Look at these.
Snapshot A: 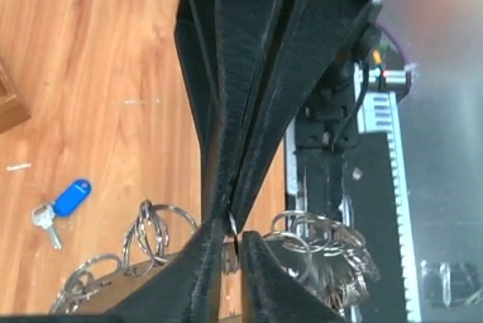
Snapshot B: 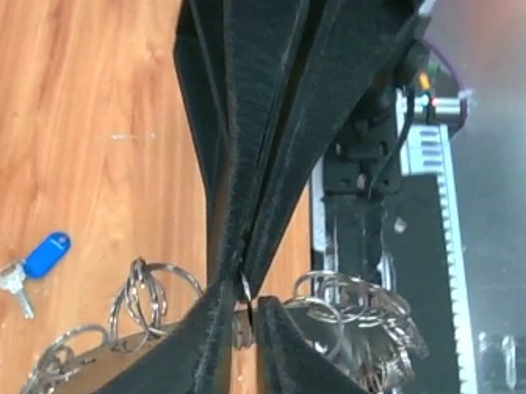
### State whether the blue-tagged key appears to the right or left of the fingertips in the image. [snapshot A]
Left.

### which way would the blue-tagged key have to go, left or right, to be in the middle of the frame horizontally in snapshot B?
Right.

